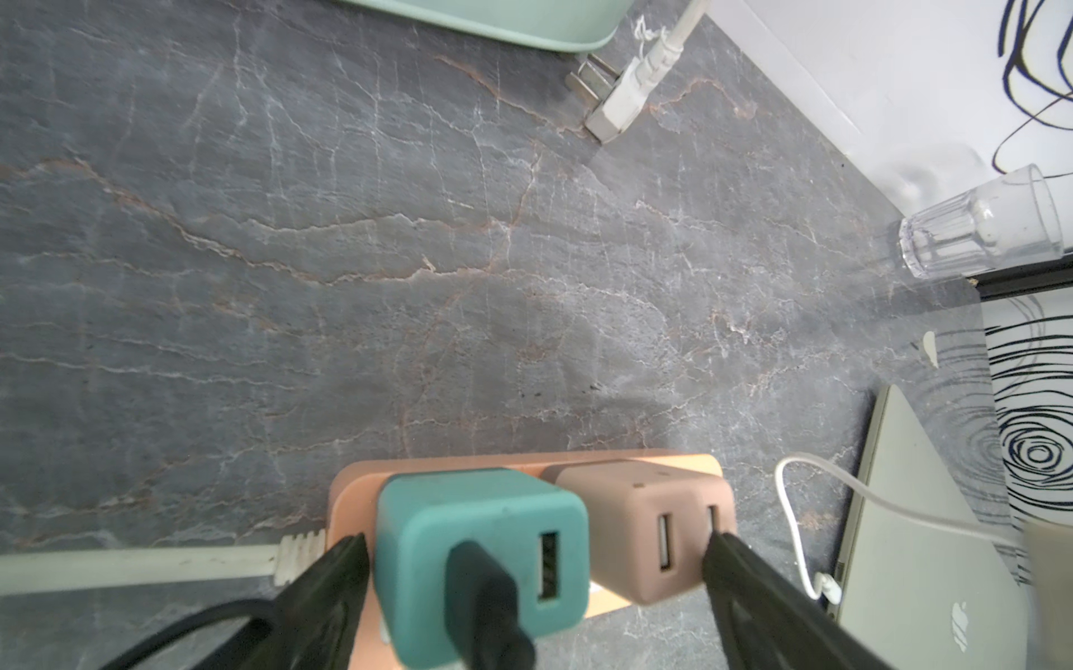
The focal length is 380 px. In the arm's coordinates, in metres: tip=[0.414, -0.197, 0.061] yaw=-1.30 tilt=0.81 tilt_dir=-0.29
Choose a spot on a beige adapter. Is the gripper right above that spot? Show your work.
Beige adapter: pixel (632, 522)
Going straight down, the gripper lands at: (533, 550)
Gap right in the image ≈ 0.018 m
Gap up in the image ≈ 0.008 m
Image right, in the arm's axes = (cos(yaw), sin(yaw)) = (cos(-1.30), sin(-1.30)) = (0.267, -0.964)
Image up, in the arm's axes = (-sin(yaw), cos(yaw)) = (0.964, 0.267)
Move = gap right · image right + gap up · image up = 0.018 · (0.267, -0.964) + 0.008 · (0.964, 0.267) = (0.013, -0.015) m
Target = tip + move = (0.414, -0.197) + (0.013, -0.015) = (0.427, -0.212) m
Distance to move = √(0.013² + (-0.015)²) = 0.01985 m
Lined up (within 0.02 m)? 0.01985 < 0.02, so yes
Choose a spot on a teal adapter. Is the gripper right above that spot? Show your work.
Teal adapter: pixel (429, 522)
Going straight down, the gripper lands at: (533, 550)
Gap right in the image ≈ -0.030 m
Gap up in the image ≈ 0.012 m
Image right, in the arm's axes = (cos(yaw), sin(yaw)) = (cos(-1.30), sin(-1.30)) = (0.267, -0.964)
Image up, in the arm's axes = (-sin(yaw), cos(yaw)) = (0.964, 0.267)
Move = gap right · image right + gap up · image up = -0.030 · (0.267, -0.964) + 0.012 · (0.964, 0.267) = (0.004, 0.032) m
Target = tip + move = (0.414, -0.197) + (0.004, 0.032) = (0.418, -0.165) m
Distance to move = √(0.004² + 0.032²) = 0.032 m
Lined up (within 0.02 m)? 0.032 ≥ 0.02, so no
